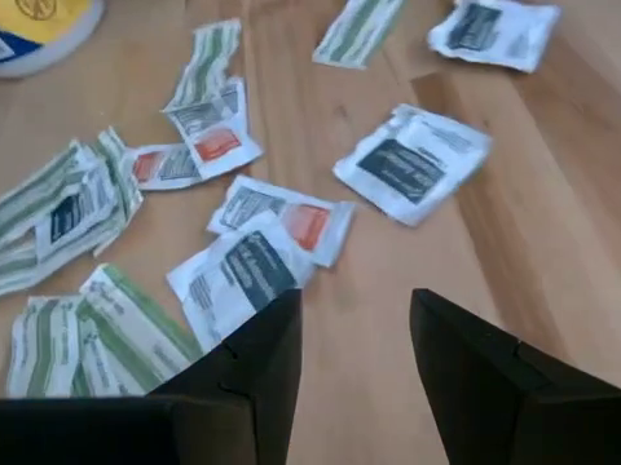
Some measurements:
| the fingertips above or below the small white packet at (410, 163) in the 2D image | Below. |
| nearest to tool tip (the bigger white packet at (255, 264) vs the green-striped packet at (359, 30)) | The bigger white packet. |
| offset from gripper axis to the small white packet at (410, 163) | 2.9 cm to the right, 1.9 cm up. |
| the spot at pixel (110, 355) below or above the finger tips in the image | Below. |
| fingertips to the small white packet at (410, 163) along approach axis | 8.9 cm. |
